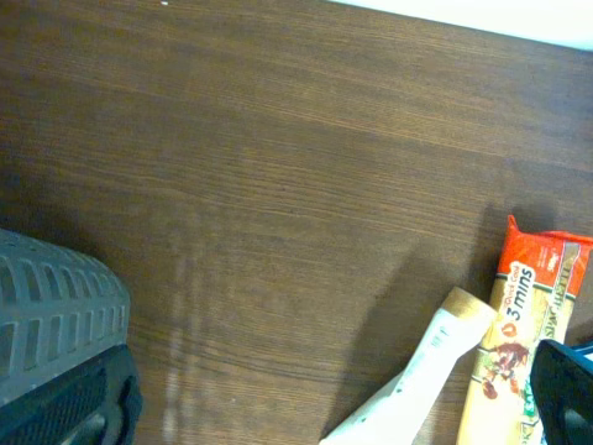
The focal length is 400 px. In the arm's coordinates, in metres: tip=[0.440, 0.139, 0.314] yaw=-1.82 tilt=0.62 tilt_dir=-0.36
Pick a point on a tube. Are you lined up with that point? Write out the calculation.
Tube: pixel (387, 420)
Spot straight below the gripper: (312, 304)
Gap right in the picture: about 0.072 m
Gap up in the picture: about -0.107 m
Picture right, in the arm's axes = (cos(yaw), sin(yaw)) = (cos(-1.82), sin(-1.82)) = (-0.247, -0.969)
Picture up, in the arm's axes = (-sin(yaw), cos(yaw)) = (0.969, -0.247)
Move = gap right * picture right + gap up * picture up = 0.072 * (-0.247, -0.969) + (-0.107) * (0.969, -0.247) = (-0.121, -0.043) m
New position = tip + move = (0.440, 0.139) + (-0.121, -0.043) = (0.319, 0.096) m
Length of the move = sqrt((-0.121)^2 + (-0.043)^2) = 0.128 m
Lined up (within 0.02 m)? 0.128 >= 0.02, so no
